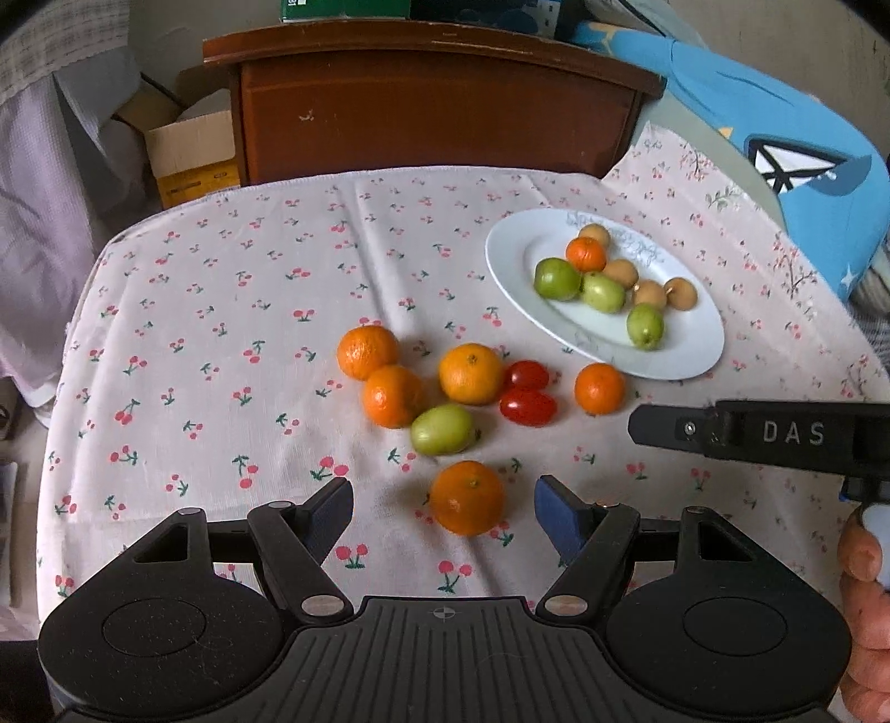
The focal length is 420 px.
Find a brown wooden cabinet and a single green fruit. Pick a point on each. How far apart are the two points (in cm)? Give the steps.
Brown wooden cabinet: at (423, 106), depth ≈ 33.8 cm
Single green fruit: at (444, 429), depth ≈ 18.7 cm
Difference in the image plane ≈ 29.1 cm
Depth difference = 33.8 - 18.7 = 15.1 cm
Total distance = sqrt(difference in the image plane^2 + depth difference^2) = sqrt(29.1^2 + 15.1^2) = 32.8 cm
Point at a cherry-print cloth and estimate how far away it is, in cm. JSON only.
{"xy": [223, 312], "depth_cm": 24.1}
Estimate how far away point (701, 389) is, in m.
0.248
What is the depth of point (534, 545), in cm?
17.4
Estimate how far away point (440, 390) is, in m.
0.221
